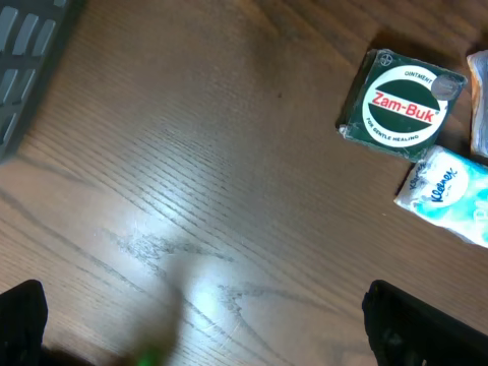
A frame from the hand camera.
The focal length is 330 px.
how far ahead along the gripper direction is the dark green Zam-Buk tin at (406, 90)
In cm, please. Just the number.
16.1
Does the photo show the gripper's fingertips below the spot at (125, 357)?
no
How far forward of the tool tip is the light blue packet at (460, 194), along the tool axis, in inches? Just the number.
5.3
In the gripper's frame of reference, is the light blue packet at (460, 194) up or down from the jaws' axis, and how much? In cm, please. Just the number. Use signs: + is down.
3.7
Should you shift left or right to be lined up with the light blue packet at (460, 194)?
right
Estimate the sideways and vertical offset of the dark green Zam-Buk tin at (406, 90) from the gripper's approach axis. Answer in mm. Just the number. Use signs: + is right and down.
142, -30
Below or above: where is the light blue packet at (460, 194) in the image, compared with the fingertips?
above
